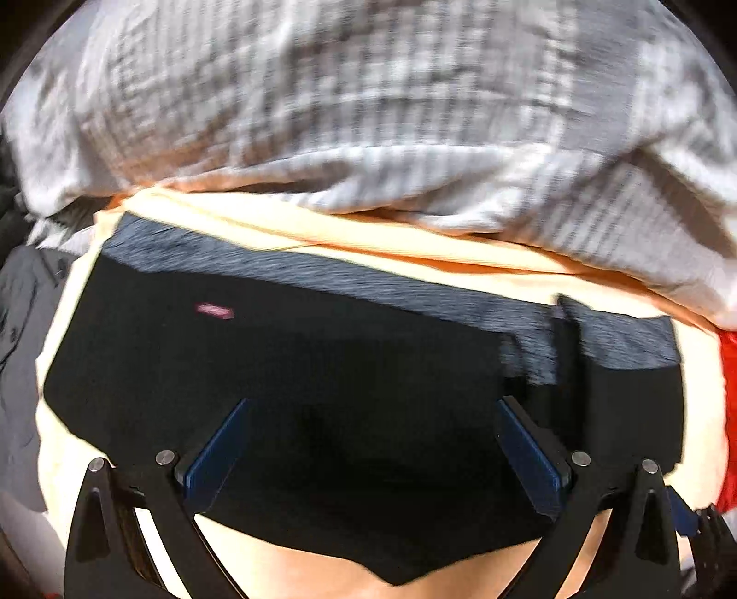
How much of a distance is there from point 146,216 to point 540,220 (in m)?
0.363

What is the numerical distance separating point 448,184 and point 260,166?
14.2 centimetres

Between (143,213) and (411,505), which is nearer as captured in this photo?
(411,505)

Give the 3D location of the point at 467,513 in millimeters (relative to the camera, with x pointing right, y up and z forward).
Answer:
(69, -139, 151)

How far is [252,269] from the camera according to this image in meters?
0.205

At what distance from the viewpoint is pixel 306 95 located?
0.446 ft

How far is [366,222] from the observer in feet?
0.713

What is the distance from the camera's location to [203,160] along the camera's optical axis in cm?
18.1

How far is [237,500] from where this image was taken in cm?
14.6

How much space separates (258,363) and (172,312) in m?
0.085

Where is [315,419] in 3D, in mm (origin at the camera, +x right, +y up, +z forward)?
(-34, -70, 173)

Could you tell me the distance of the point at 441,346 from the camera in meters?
0.204

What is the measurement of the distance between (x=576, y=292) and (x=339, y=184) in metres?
0.239

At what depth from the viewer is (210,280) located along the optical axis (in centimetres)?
19.5

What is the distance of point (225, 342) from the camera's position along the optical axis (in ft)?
0.599

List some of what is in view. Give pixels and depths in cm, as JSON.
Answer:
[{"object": "grey waistband", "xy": [369, 281], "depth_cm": 22.1}, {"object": "crumpled grey-and-white checked cloth", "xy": [369, 115], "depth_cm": 14.8}, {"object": "black pants", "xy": [323, 369], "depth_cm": 18.7}]

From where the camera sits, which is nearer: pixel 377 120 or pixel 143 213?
pixel 377 120
